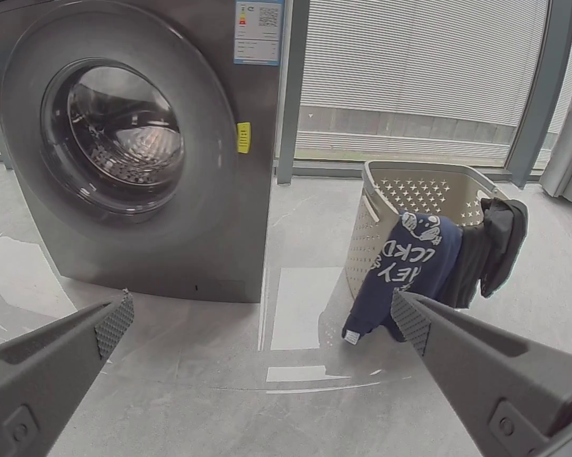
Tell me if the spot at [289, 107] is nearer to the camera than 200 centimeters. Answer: yes
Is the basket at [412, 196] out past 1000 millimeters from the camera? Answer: no
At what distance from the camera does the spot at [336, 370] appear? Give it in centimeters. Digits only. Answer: 64
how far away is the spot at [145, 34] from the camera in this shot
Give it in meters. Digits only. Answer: 0.29
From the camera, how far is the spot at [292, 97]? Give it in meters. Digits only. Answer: 0.98
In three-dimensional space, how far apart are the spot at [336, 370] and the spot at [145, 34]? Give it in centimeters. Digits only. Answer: 77
